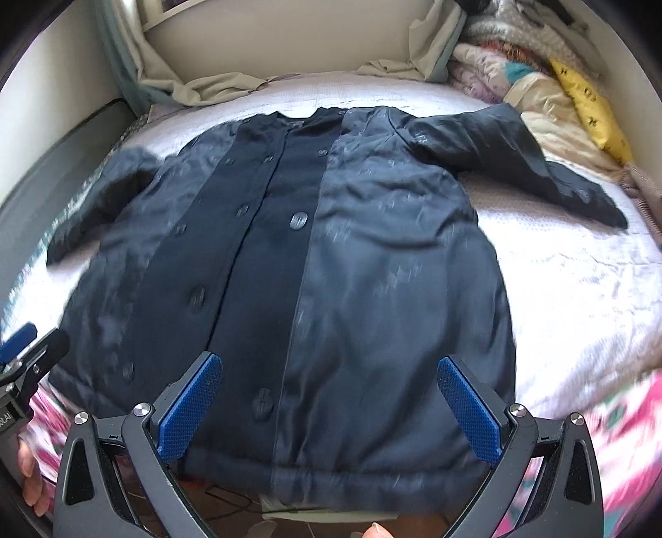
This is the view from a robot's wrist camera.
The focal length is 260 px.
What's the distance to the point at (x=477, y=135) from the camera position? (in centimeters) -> 22.6 centimeters.
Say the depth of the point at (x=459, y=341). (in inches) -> 5.7 inches.
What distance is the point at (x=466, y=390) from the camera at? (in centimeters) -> 8.1 centimeters.
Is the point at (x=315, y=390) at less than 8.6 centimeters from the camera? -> No.
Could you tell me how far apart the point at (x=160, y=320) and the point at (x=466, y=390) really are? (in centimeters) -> 22.7 centimeters.
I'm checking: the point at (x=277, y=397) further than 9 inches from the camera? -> No.
